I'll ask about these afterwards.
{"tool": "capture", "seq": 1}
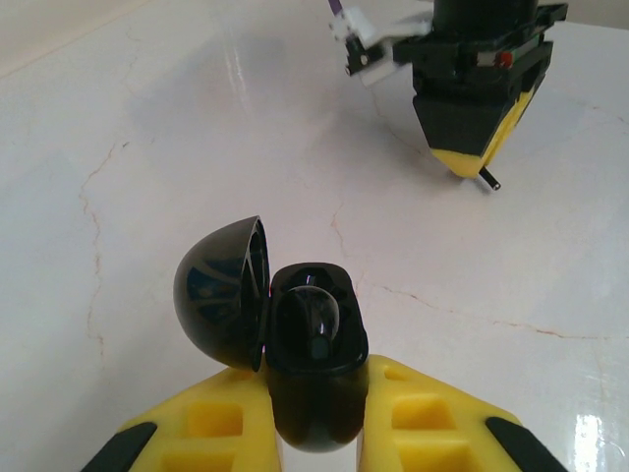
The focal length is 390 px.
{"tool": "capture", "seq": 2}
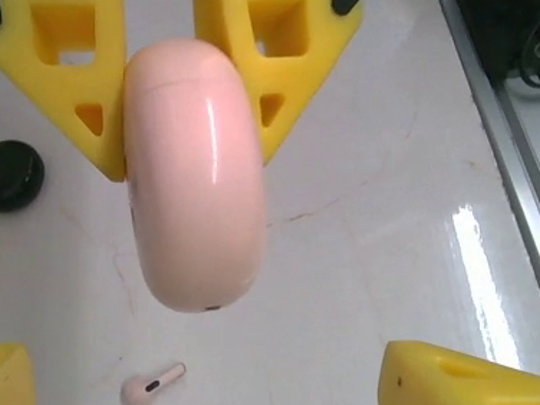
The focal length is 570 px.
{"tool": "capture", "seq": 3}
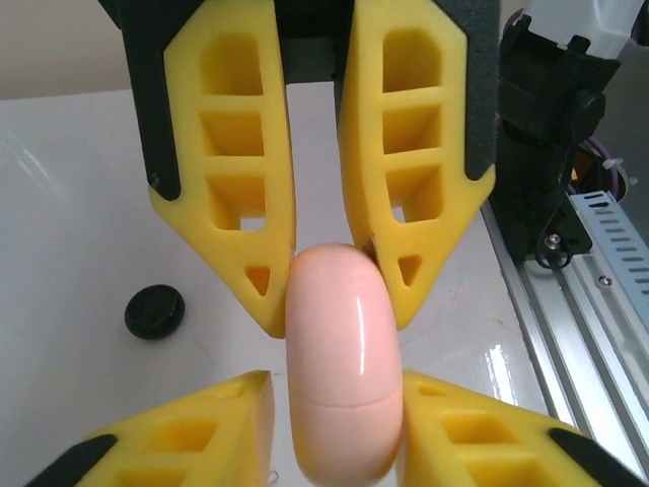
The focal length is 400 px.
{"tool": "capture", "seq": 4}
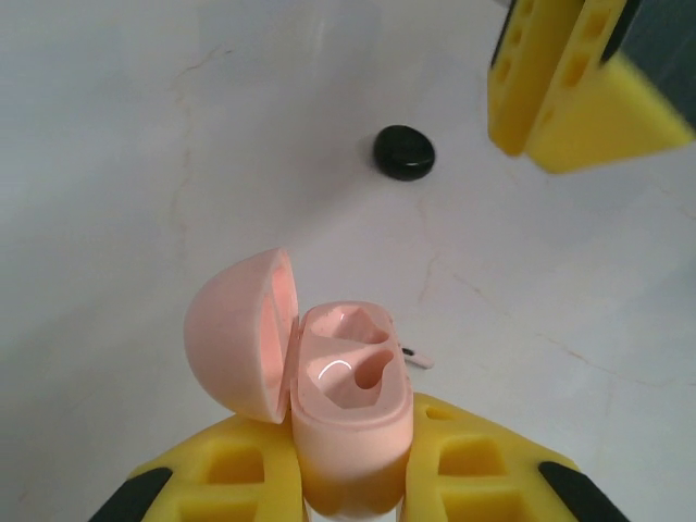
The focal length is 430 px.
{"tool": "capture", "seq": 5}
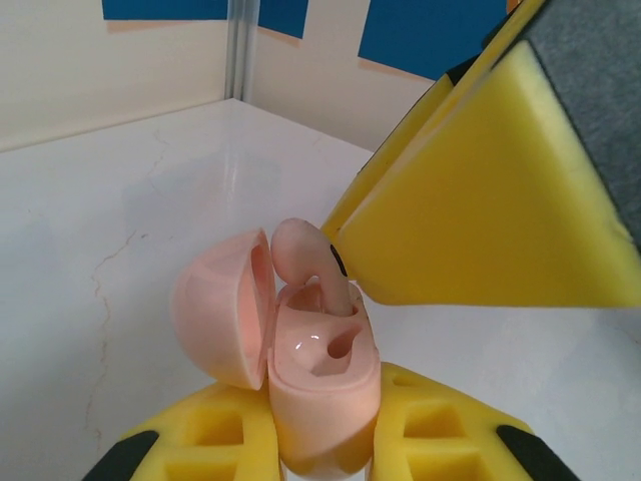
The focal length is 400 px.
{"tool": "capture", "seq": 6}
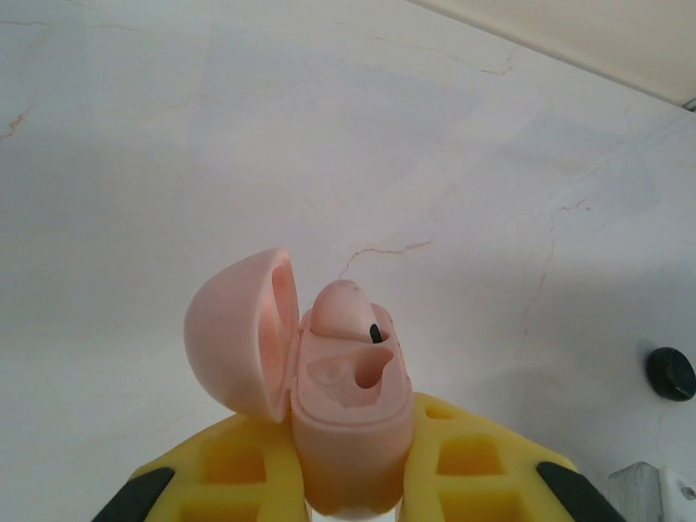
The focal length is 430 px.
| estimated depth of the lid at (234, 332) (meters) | 0.064 |
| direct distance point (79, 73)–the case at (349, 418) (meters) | 0.288 |
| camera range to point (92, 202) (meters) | 0.232 |
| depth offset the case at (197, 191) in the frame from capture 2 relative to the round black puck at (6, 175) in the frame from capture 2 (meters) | -0.253 |
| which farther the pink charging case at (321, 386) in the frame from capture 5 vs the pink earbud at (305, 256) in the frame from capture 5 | pink earbud |
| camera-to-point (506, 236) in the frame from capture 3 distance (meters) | 0.365 |
